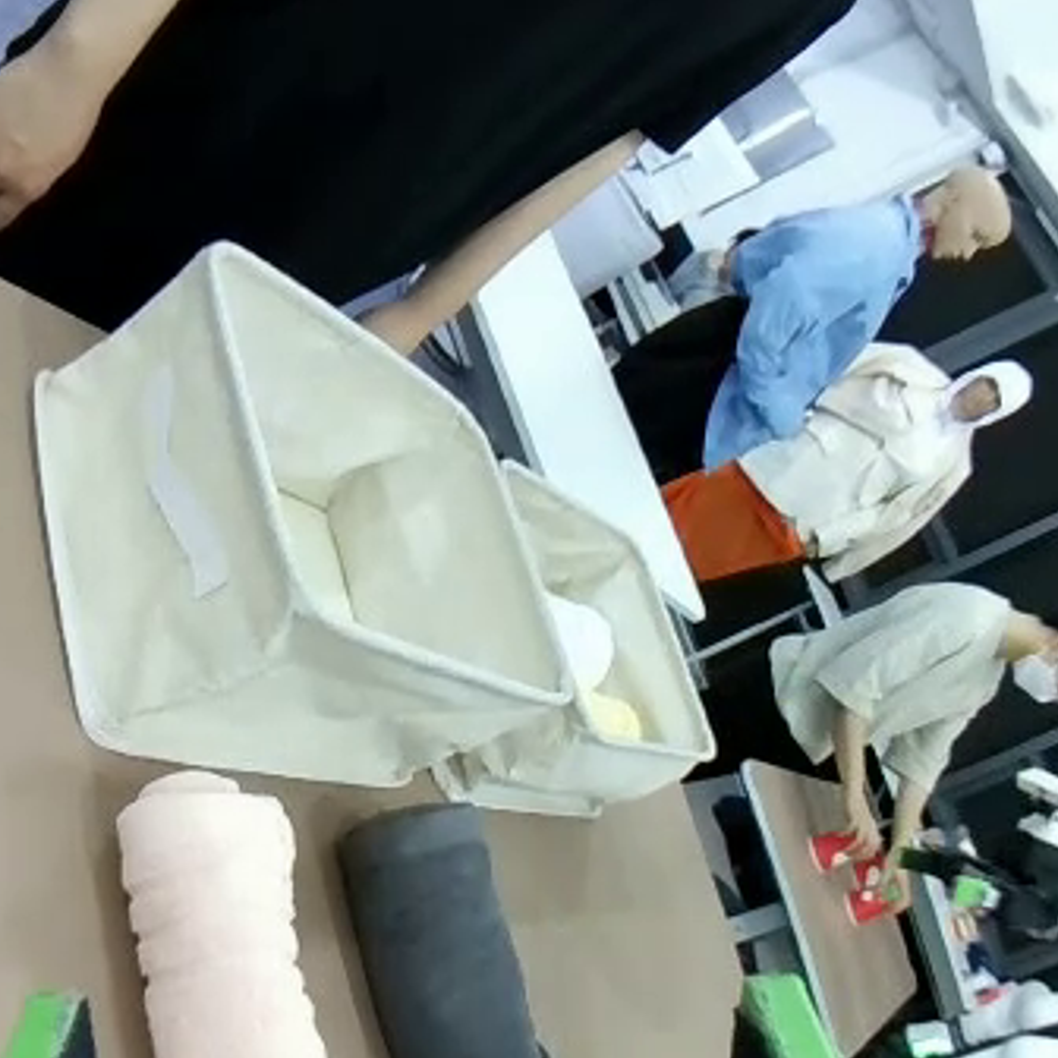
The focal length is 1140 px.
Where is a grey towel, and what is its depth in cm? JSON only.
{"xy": [455, 977], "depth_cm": 58.4}
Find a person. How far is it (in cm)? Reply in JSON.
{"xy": [436, 83], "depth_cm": 62.4}
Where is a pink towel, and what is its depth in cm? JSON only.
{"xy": [234, 1031], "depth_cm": 43.5}
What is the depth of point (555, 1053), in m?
0.765
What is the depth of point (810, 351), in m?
1.991
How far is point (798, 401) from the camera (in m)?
2.074
